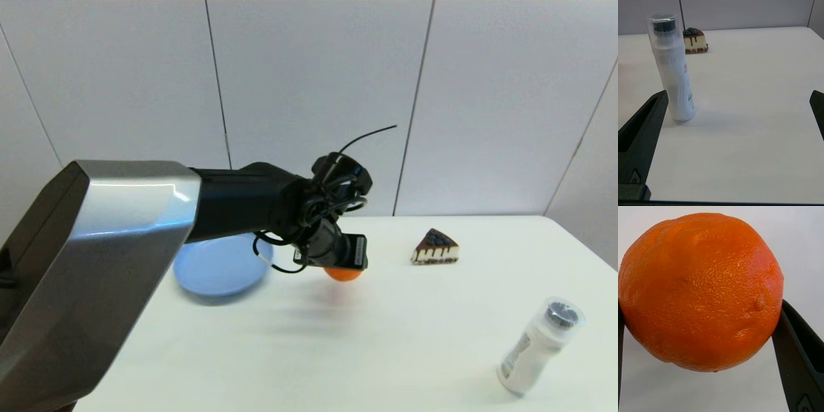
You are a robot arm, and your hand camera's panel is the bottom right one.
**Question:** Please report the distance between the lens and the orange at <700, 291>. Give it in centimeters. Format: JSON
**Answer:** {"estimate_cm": 8.0}

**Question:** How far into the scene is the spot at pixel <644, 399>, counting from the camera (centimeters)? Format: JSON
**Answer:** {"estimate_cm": 17.9}

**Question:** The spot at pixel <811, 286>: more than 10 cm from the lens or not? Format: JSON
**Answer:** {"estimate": true}

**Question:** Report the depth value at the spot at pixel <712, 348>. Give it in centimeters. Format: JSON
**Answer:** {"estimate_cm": 8.4}

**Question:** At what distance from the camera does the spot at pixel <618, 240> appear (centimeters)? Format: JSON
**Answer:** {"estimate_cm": 16.5}

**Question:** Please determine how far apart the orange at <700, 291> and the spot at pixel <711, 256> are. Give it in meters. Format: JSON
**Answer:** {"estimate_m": 0.013}

